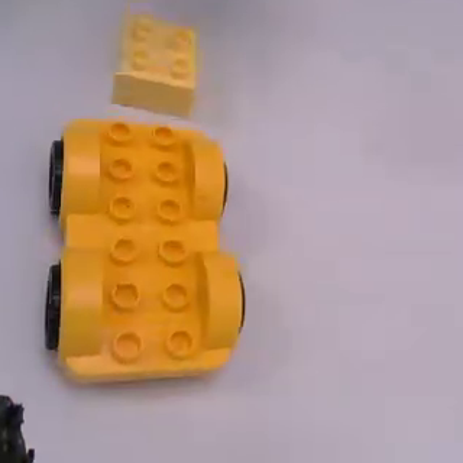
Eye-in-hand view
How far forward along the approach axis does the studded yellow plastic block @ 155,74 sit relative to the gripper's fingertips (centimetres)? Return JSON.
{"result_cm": 16.7}
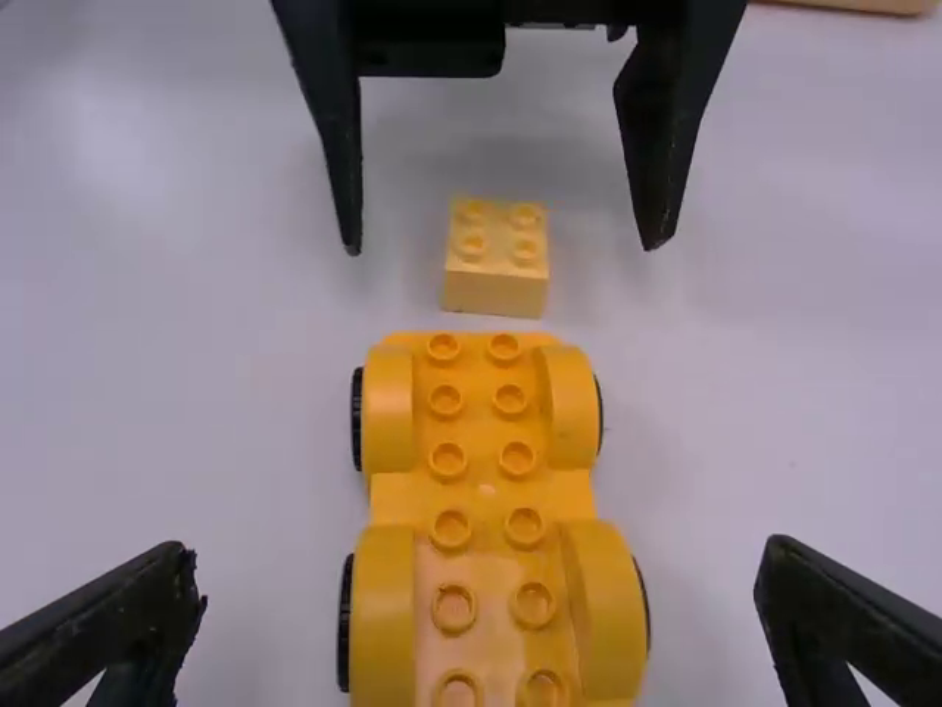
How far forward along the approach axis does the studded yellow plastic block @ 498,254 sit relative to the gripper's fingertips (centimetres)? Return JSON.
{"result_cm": 10.7}
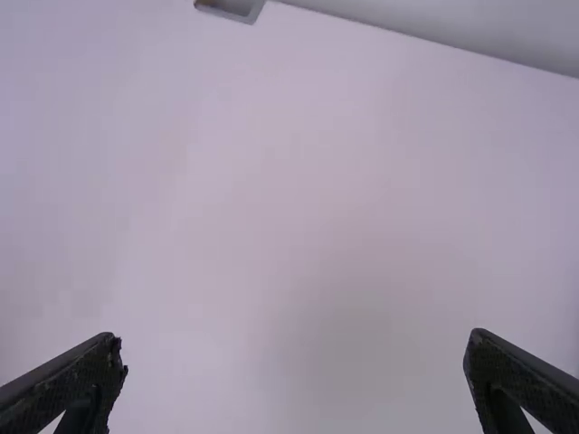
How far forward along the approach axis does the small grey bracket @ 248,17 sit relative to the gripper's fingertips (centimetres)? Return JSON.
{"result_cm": 31.0}
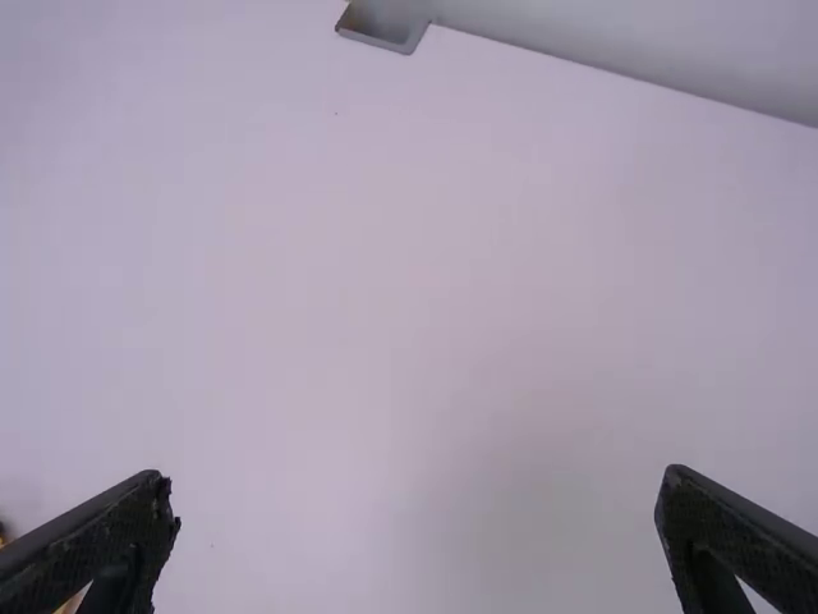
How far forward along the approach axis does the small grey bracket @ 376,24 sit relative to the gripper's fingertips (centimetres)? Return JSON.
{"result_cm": 35.0}
